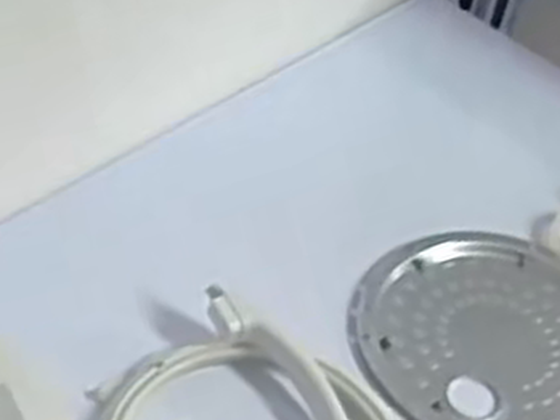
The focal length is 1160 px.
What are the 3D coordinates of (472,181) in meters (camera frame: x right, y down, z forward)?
(0.187, -0.027, 1.176)

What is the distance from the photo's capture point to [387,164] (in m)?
1.214

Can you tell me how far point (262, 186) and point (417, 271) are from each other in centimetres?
43.3

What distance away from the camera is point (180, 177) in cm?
126.2

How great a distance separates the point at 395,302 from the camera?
0.825 m

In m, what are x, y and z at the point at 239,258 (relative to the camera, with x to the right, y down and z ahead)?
(-0.044, 0.054, 1.276)

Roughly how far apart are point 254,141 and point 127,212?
16.0 centimetres

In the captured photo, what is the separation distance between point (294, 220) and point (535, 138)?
270 millimetres

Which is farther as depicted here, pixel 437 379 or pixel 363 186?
pixel 363 186

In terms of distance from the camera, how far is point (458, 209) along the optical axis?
119.6 cm

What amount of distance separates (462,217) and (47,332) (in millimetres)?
459

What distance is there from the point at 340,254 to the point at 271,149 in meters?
0.134

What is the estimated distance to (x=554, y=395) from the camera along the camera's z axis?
794 millimetres

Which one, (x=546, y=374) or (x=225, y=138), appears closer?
(x=546, y=374)

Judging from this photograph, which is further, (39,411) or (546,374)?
(546,374)

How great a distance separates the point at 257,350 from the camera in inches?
29.96

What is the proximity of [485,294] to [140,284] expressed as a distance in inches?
20.90

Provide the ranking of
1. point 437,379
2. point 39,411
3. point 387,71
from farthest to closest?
1. point 387,71
2. point 437,379
3. point 39,411

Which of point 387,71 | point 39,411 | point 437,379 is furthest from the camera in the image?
point 387,71

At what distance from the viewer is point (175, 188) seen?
126.4 centimetres

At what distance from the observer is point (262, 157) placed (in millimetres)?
1258

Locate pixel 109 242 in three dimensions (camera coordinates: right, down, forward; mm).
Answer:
(-188, 36, 1277)

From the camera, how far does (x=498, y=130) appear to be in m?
1.143
